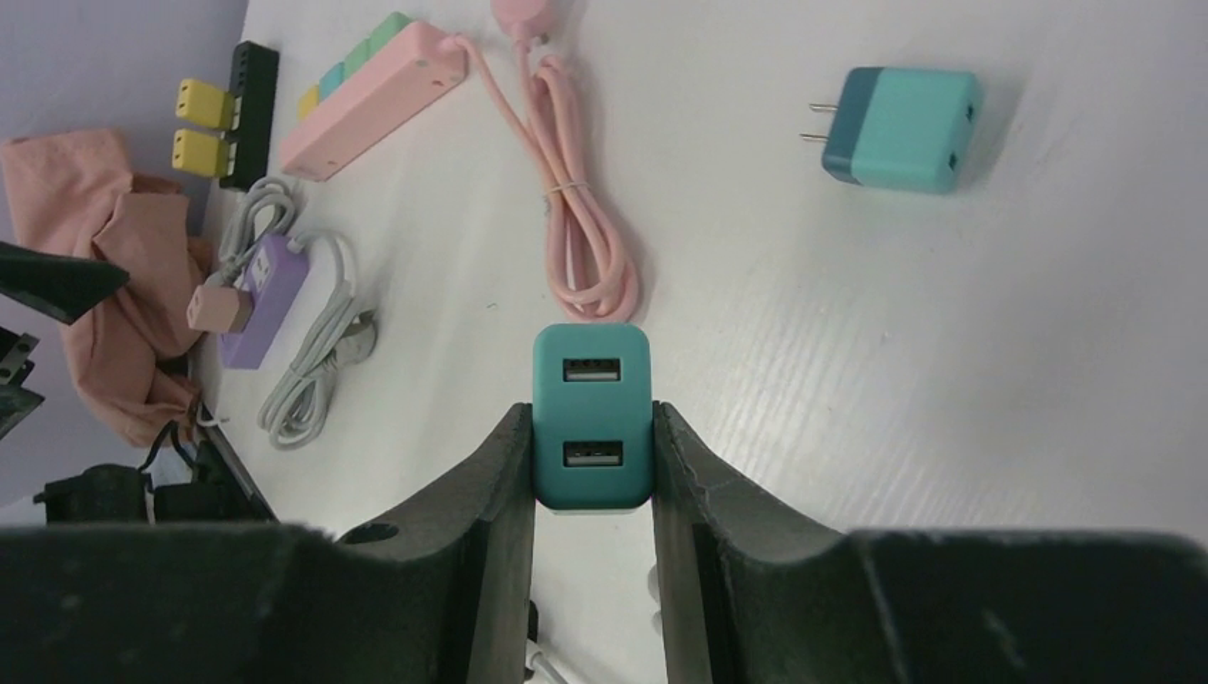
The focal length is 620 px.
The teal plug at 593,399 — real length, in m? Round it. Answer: It measures roughly 0.04 m.
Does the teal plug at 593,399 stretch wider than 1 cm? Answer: yes
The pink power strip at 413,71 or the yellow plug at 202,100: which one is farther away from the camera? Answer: It would be the yellow plug.
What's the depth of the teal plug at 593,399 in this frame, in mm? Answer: 128 mm.
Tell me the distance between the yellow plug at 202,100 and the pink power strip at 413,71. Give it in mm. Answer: Just about 356 mm.
